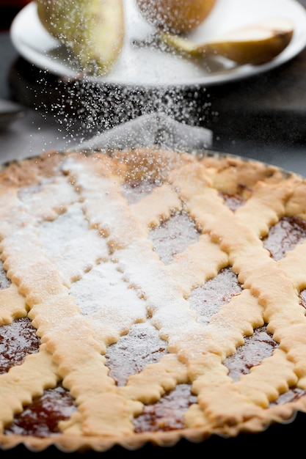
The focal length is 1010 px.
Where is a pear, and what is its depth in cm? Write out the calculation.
Location: (240, 42)
Edge pixels: (171, 49), (291, 37)
Span in the image = sqrt((291 - 171)**2 + (49 - 37)**2) = 121 px
Actual span ~ 9.0 cm
Distance = focal length * actual span / span in the image = 1010 * 9.0 / 121 = 75.1 cm
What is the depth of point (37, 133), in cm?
74.4
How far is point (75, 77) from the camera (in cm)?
70.5
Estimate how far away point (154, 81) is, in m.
0.731
